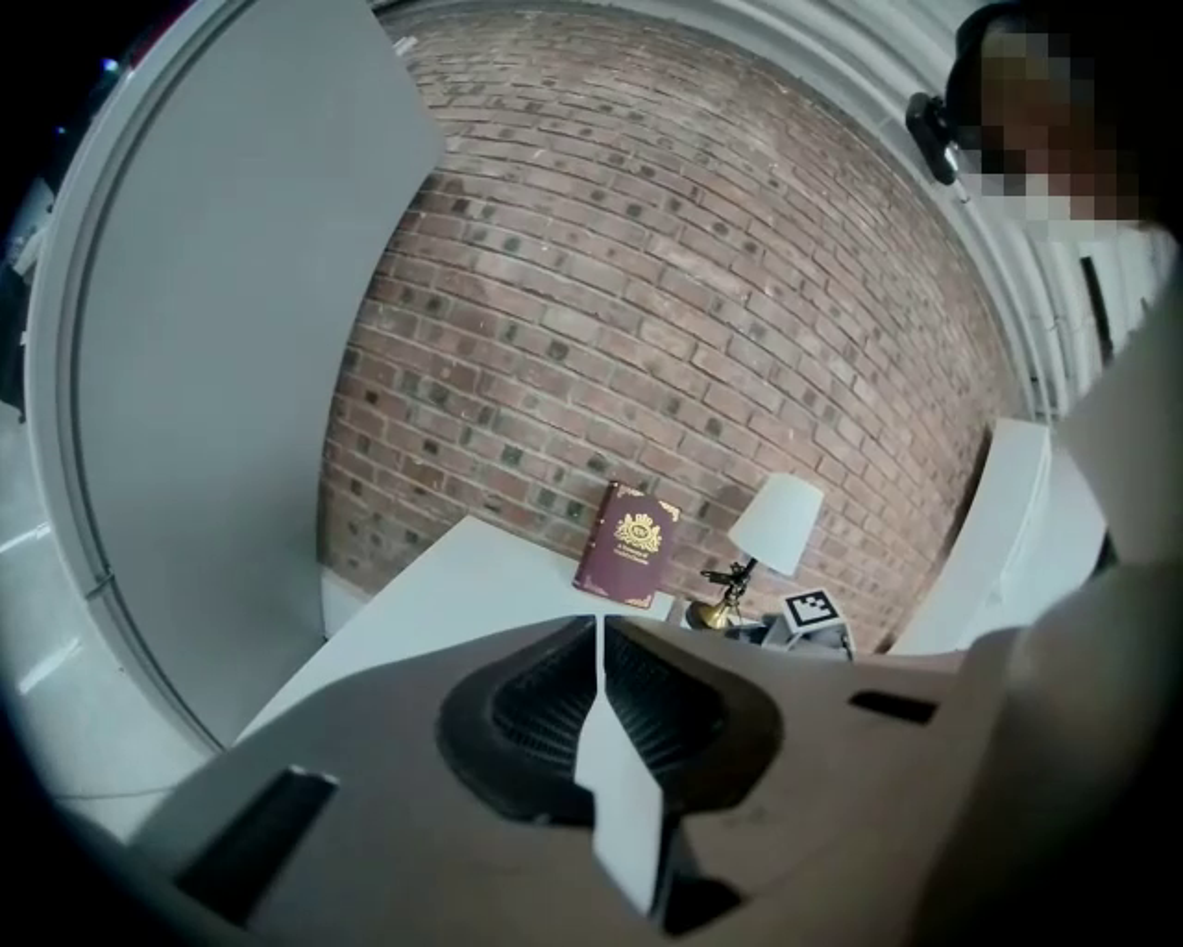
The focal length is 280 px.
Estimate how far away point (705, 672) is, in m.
0.060
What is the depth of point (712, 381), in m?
0.548
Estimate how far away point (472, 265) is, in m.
0.474
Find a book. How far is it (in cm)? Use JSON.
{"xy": [631, 544], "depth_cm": 53.3}
